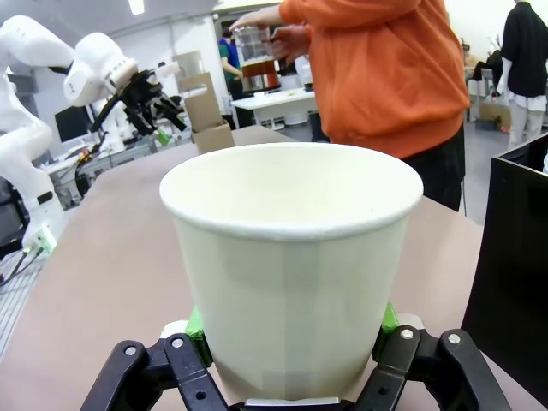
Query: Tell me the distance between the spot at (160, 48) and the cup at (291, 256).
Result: 22.0 feet
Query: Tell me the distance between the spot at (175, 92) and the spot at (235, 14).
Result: 7.1 feet
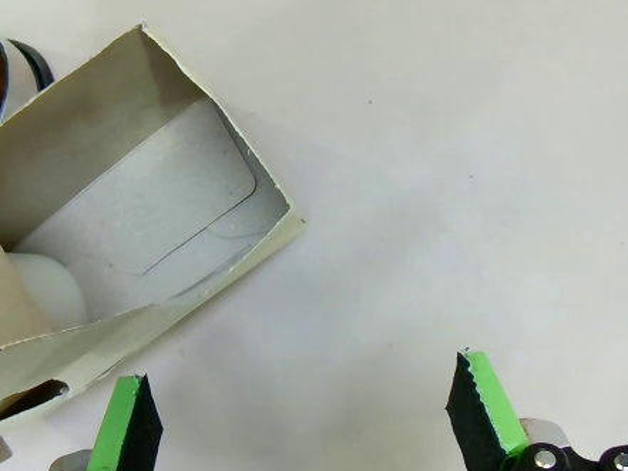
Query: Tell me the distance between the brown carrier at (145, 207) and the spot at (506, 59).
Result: 0.6 feet
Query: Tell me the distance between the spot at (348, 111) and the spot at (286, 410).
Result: 0.5 feet
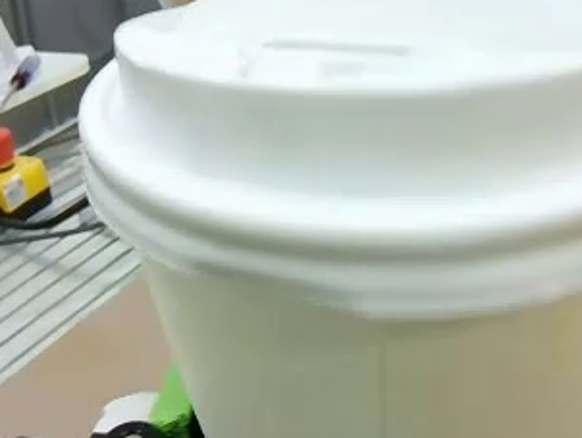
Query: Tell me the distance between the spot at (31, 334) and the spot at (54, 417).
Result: 1.0 feet
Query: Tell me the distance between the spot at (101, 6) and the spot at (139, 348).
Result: 12.7 feet
